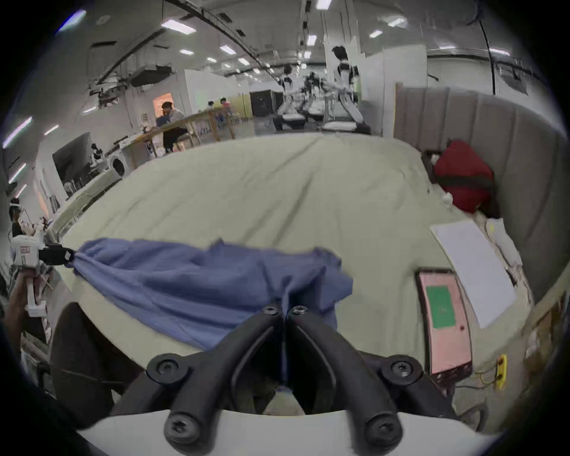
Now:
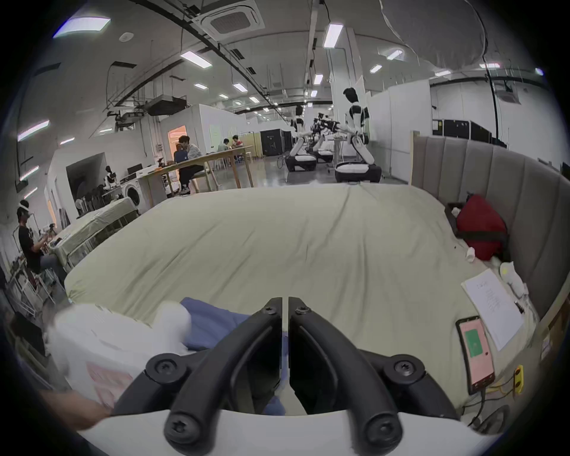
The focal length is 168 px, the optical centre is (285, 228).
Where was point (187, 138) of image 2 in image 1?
[170, 103]
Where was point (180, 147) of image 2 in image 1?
[164, 112]
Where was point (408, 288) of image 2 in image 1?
[350, 220]
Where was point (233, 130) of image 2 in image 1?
[221, 93]
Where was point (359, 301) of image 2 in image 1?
[280, 227]
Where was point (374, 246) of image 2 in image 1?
[322, 179]
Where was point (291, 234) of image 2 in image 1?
[239, 172]
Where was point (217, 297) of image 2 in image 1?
[156, 229]
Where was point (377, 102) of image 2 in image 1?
[371, 63]
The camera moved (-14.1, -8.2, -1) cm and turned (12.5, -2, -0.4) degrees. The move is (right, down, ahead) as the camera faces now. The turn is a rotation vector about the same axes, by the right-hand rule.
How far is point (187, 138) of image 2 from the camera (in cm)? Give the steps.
In image 1: (170, 103)
Lens distortion: too large to triangulate
Depth ~ 257.1 cm
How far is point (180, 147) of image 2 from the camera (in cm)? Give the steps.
In image 1: (164, 112)
Lens distortion: too large to triangulate
Depth ~ 254.6 cm
